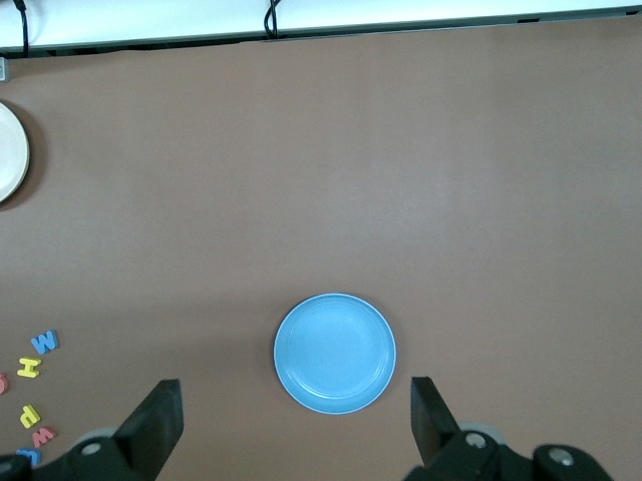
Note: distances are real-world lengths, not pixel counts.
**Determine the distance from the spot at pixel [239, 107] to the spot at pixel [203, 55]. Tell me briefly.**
Close to 11.2cm.

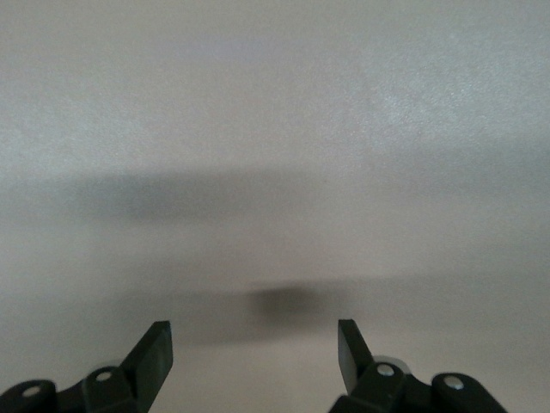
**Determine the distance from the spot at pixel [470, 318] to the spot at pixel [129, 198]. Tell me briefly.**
Close to 22.0cm.

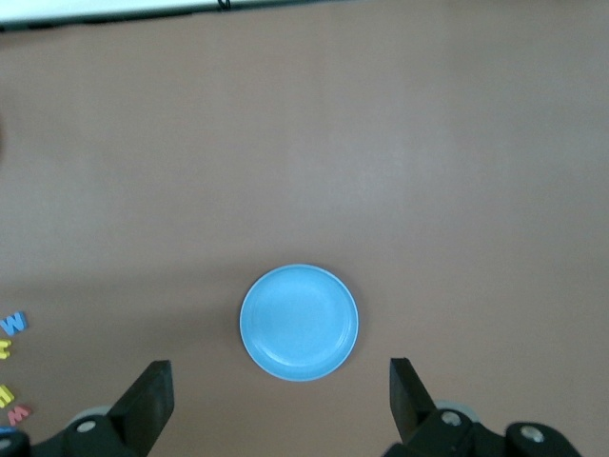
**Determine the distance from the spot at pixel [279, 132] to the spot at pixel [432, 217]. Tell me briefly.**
Close to 29.7cm.

